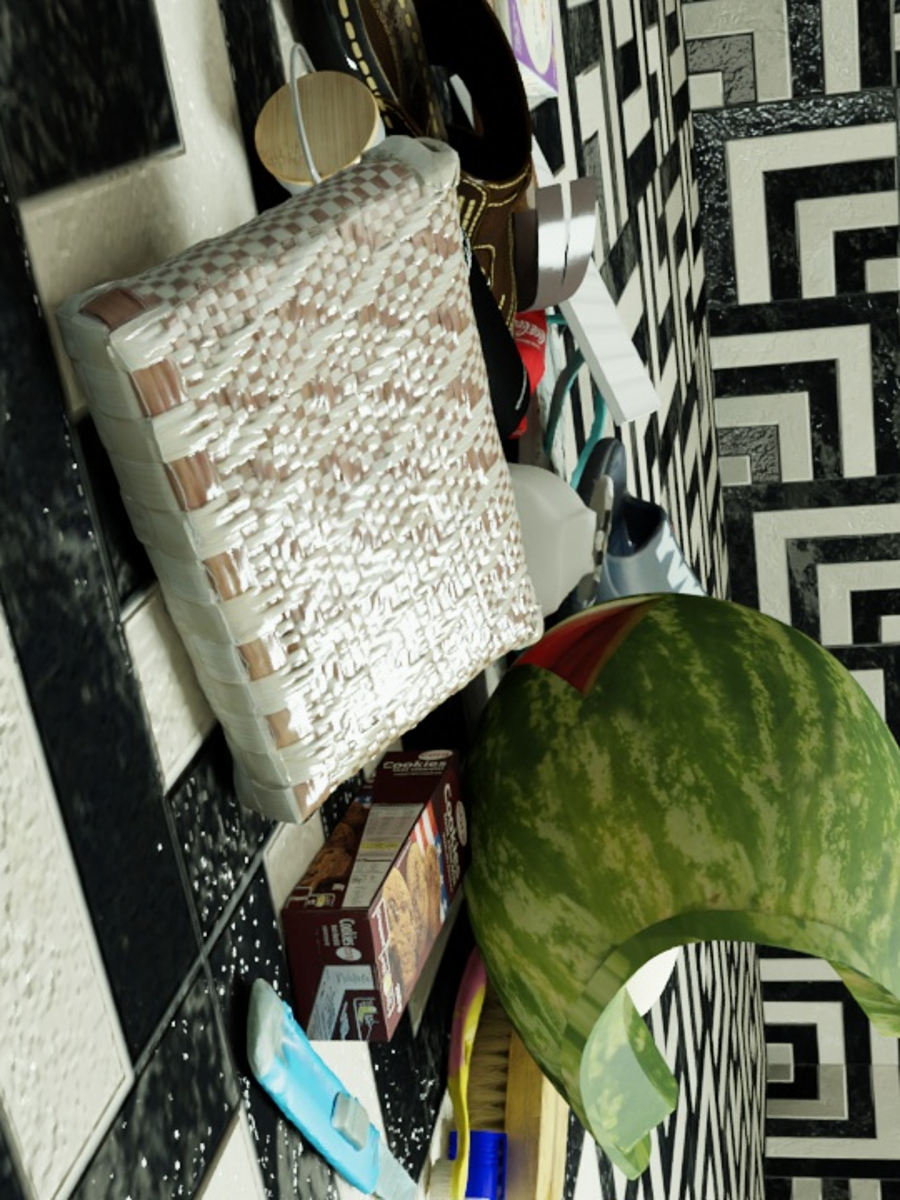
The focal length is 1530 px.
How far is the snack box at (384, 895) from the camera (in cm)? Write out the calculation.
Edges: (434, 749), (314, 1041)
Real span across the line of sight ~ 12.2 cm
Span in pixels = sqrt((434 - 314)**2 + (1041 - 749)**2) = 316 px
Depth = focal length * real span / span in pixels = 1530 * 12.2 / 316 = 59.1 cm
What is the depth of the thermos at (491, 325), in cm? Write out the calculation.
Edges: (270, 100), (527, 398)
Real span across the line of sight ~ 15.3 cm
Span in pixels = sqrt((527 - 270)**2 + (398 - 100)**2) = 394 px
Depth = focal length * real span / span in pixels = 1530 * 15.3 / 394 = 59.4 cm
